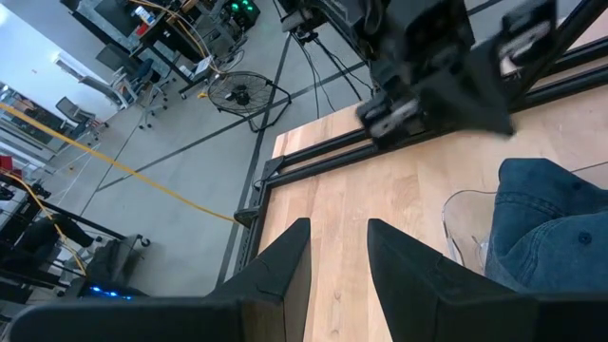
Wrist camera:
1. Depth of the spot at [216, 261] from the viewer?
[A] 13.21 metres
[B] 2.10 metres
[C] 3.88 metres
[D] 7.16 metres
[B] 2.10 metres
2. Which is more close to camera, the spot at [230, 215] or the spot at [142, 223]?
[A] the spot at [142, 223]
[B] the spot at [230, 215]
[B] the spot at [230, 215]
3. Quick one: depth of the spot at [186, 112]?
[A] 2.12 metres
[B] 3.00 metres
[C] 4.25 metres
[C] 4.25 metres
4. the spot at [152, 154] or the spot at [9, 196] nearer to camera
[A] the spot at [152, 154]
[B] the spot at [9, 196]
[B] the spot at [9, 196]
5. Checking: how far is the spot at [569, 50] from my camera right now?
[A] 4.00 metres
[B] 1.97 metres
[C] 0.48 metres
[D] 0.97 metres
[C] 0.48 metres
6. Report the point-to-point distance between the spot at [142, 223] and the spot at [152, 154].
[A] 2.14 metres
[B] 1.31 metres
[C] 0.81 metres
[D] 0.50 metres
[B] 1.31 metres
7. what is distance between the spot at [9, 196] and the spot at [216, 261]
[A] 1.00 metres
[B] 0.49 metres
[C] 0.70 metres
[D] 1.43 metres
[D] 1.43 metres
